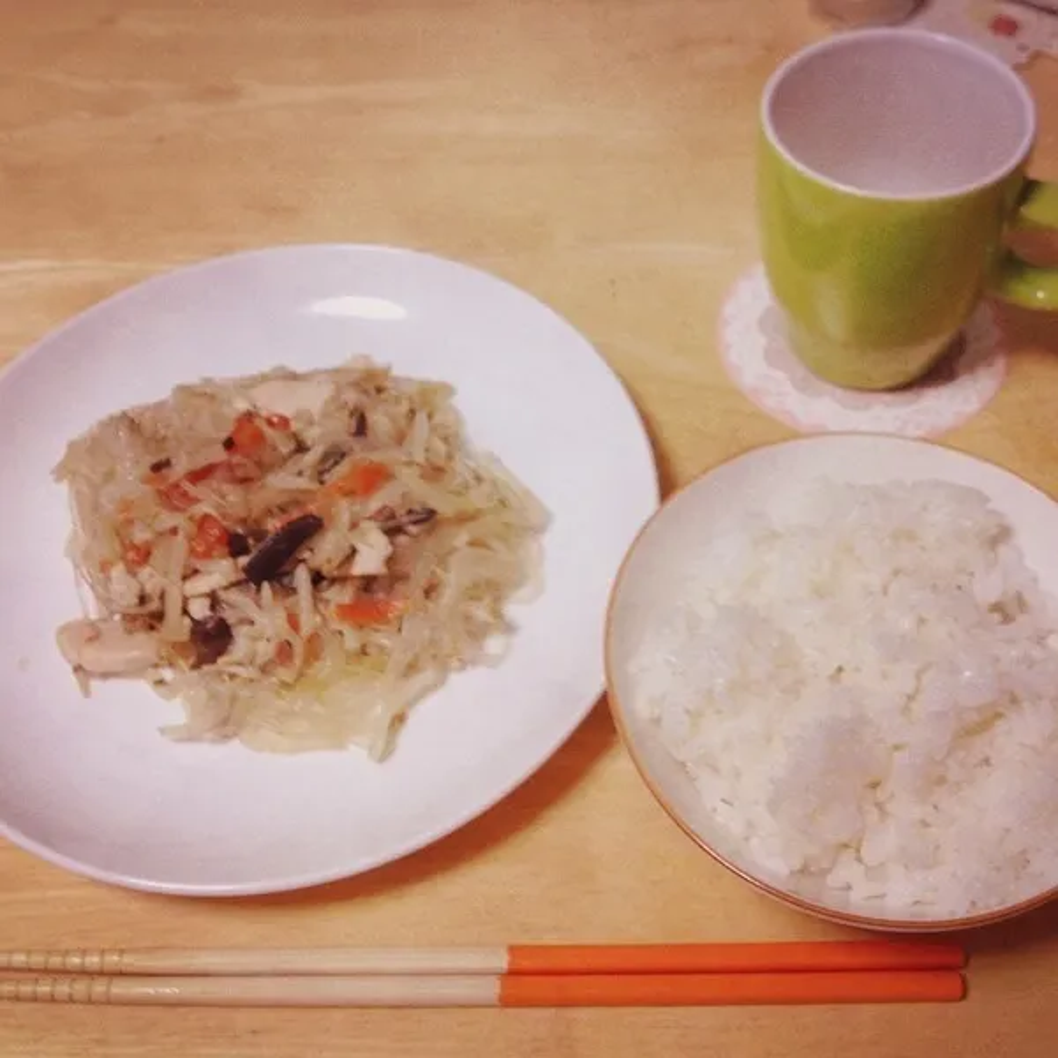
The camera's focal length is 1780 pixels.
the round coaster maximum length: 3.3 inches
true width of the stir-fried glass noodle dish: 5.4 inches
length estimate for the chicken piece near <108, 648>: 1.2 inches
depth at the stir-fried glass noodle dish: 20.5 inches
